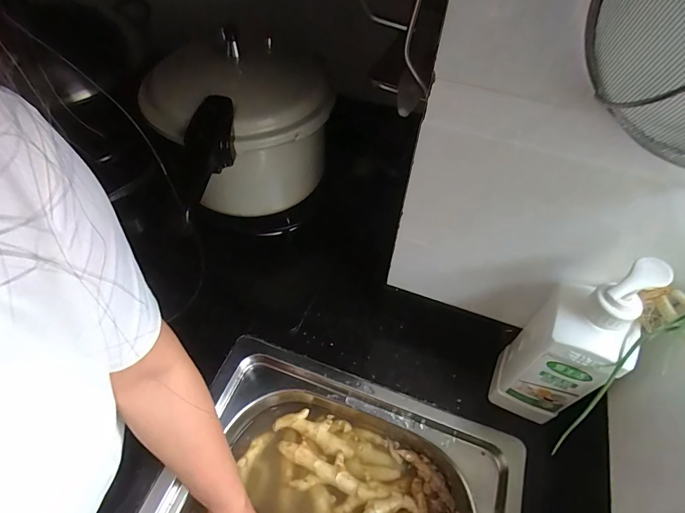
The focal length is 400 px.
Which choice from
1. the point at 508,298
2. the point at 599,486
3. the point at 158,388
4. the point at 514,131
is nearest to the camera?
the point at 514,131

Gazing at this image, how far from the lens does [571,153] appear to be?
1.069ft

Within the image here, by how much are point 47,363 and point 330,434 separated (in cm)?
40.4

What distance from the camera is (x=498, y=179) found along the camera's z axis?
373mm

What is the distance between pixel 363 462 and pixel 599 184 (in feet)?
1.513

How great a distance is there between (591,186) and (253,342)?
0.462 metres

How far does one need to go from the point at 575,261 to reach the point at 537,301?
80mm

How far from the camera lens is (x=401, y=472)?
55.3 centimetres

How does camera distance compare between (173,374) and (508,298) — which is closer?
(173,374)

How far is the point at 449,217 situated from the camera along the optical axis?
0.435 metres

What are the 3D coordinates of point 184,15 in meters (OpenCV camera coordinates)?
(-0.266, -0.408, 0.667)

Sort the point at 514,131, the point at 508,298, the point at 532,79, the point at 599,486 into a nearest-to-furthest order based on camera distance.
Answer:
the point at 532,79
the point at 514,131
the point at 508,298
the point at 599,486

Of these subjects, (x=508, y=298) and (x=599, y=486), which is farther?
(x=599, y=486)

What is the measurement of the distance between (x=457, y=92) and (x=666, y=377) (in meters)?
0.343

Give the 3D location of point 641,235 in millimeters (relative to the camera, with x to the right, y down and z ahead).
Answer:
(273, -20, 361)

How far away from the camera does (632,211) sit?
1.147 ft

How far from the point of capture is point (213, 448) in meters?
0.425

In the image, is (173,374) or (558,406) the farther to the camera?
(558,406)

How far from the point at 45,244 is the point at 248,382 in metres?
0.404

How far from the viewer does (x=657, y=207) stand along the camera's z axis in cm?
33.7

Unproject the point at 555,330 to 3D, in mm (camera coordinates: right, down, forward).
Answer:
(205, 71, 380)

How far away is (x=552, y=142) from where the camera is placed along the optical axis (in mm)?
325

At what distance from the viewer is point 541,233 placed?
0.404 m
